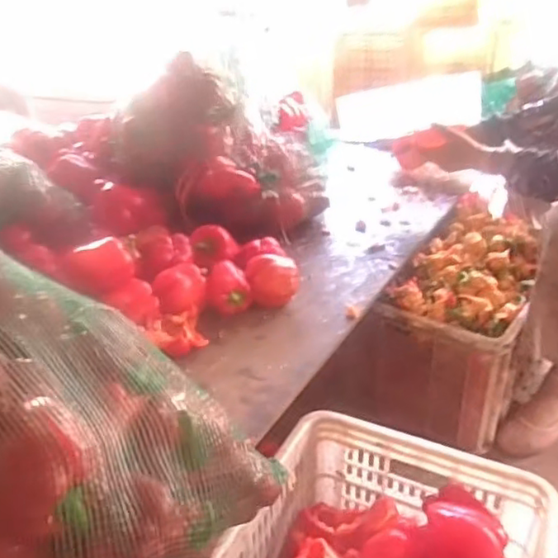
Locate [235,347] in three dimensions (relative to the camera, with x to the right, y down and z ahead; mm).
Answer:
(-68, 107, 957)

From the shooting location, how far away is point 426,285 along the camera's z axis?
126.3 cm

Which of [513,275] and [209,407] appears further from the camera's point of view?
[513,275]

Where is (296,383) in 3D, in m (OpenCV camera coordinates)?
(0.026, 0.151, 0.884)

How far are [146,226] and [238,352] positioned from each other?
0.380 metres

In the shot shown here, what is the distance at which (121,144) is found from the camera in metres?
1.213

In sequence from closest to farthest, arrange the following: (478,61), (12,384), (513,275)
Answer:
(12,384)
(513,275)
(478,61)

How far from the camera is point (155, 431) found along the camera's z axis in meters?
0.572

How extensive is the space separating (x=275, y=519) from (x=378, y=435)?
0.620ft

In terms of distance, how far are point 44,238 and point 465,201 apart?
3.102ft

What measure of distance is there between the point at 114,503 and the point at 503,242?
104.8 cm

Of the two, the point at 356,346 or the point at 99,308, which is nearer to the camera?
the point at 99,308

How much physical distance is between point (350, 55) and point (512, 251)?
1713 millimetres

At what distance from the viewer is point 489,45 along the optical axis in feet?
8.313

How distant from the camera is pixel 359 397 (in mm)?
1229

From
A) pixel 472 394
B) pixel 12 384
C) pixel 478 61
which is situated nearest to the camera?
pixel 12 384

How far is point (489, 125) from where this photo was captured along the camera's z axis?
1.508 meters

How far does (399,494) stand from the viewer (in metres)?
0.919

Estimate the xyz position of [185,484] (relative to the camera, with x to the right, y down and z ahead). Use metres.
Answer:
(-0.085, 0.187, 0.555)

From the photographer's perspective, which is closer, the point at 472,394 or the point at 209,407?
the point at 209,407

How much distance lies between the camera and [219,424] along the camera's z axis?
0.604 meters

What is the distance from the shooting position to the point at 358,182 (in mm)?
1537

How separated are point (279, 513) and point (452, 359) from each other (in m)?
0.466
